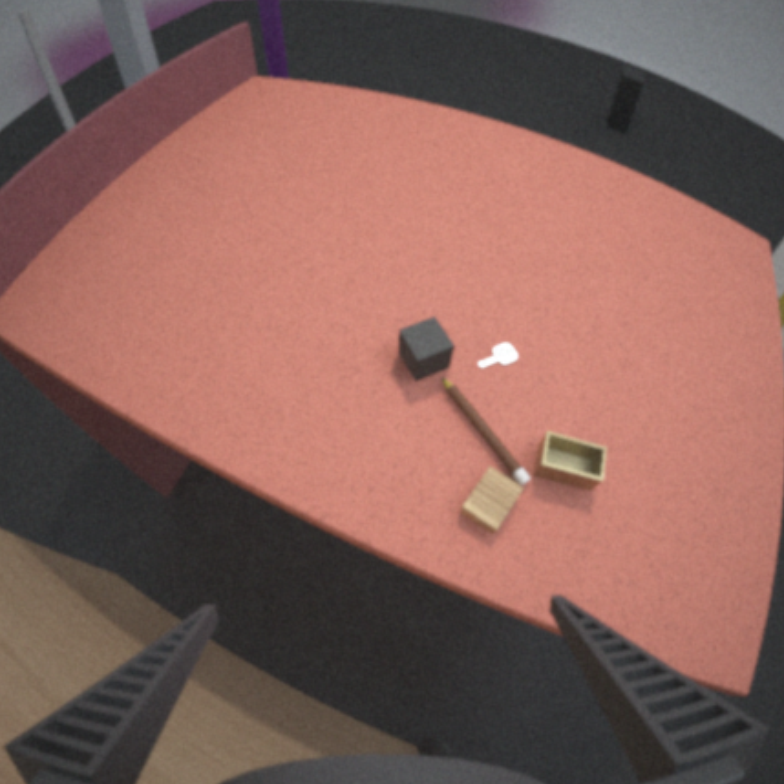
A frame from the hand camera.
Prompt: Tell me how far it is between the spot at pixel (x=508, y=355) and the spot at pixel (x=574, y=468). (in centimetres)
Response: 15cm.

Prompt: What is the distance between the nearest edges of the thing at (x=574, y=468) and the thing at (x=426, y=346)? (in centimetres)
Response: 13cm.

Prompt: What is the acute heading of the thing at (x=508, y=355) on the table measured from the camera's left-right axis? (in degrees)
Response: 27 degrees.

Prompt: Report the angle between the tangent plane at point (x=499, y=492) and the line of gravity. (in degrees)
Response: 90 degrees.

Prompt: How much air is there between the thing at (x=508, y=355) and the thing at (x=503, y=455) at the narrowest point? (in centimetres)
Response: 4cm.

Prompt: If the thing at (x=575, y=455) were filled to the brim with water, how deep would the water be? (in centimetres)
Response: 3cm.

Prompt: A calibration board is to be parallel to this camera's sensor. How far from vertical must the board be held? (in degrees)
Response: 60 degrees.

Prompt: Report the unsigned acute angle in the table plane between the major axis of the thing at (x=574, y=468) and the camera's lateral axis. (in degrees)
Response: 16 degrees.

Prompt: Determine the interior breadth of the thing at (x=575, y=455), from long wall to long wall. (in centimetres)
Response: 3cm.

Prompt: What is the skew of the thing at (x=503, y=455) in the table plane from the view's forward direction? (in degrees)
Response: 36 degrees.

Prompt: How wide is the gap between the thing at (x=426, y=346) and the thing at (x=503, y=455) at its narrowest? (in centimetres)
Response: 1cm.

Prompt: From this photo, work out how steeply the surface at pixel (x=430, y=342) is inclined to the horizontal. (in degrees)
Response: 1 degree.

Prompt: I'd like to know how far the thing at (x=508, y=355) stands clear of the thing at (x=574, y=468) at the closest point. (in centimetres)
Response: 10cm.

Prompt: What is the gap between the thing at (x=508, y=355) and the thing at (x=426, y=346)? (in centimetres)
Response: 3cm.

